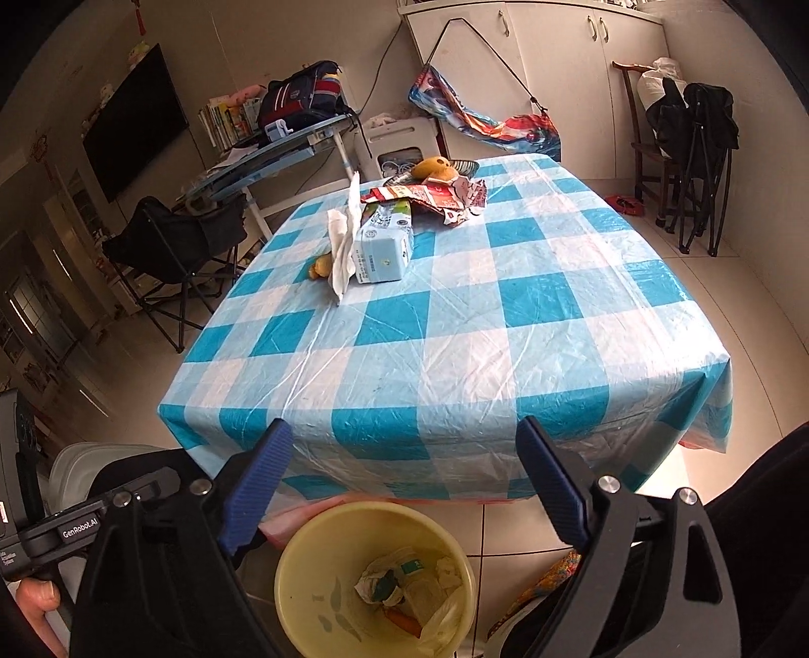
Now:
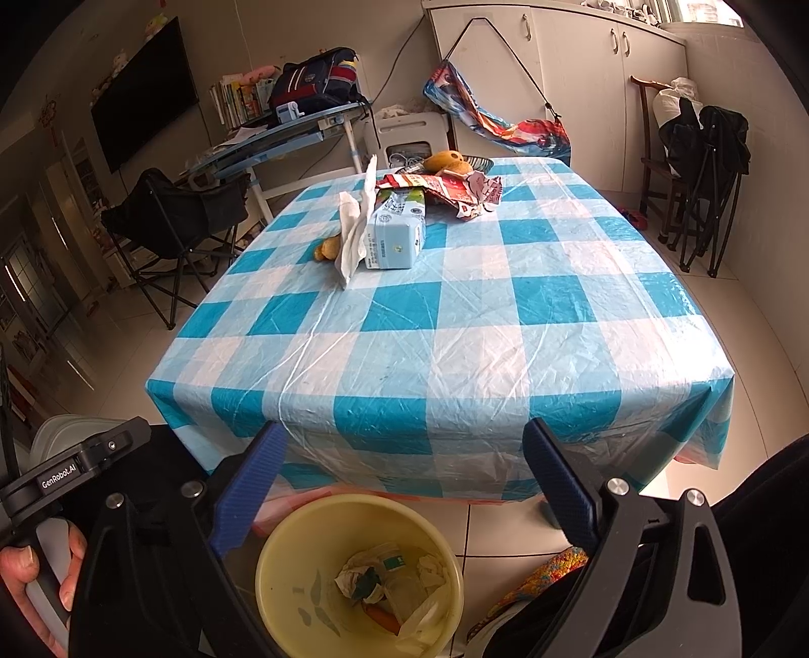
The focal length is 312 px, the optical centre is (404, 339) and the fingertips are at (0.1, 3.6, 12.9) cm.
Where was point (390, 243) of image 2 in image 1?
[378, 257]
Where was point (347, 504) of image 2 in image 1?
[360, 512]
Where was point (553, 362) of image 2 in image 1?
[539, 362]
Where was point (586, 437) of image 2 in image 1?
[579, 433]
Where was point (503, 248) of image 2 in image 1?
[490, 251]
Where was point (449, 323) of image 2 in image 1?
[438, 331]
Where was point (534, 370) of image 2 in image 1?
[520, 371]
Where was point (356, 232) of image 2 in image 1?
[344, 249]
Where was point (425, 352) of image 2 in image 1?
[415, 362]
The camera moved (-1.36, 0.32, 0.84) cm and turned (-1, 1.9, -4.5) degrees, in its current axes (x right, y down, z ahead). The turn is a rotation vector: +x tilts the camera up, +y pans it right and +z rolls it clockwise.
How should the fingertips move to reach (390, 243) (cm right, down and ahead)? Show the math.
In image 1: (378, 257)
Lens distortion: small
With the camera's turn undone = (378, 257) rotated by (1, -1.9, 4.5) degrees = (374, 249)
Parallax in x = 374 - 390 = -16 px
Pixels from centre = 374 - 404 = -30 px
Depth = (focal length * move right - pixels from centre * move ahead) / parallax = (312 * (-1.36) - (-30) * 0.84) / (-16) = (-424.32 - (-25.2)) / (-16) = -399.12 / (-16) = 24.9 cm
Right of the camera: about -1.2 cm
Down from the camera: about -7.9 cm
Offset = (right, down, depth) - fingertips = (-1.2, -7.9, 24.9) - (0.1, 3.6, 12.9) = (-1.3, -11.5, 12.0) cm
Between the fingers? no
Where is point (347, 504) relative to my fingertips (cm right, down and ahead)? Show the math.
In image 1: (360, 512)
Lens distortion: too large to triangulate
Estimated depth: about 29.8 cm
Right of the camera: about -6.2 cm
Down from the camera: about 17.8 cm
Offset = (right, down, depth) - fingertips = (-6.2, 17.8, 29.8) - (0.1, 3.6, 12.9) = (-6.3, 14.2, 16.9) cm
Between the fingers? no
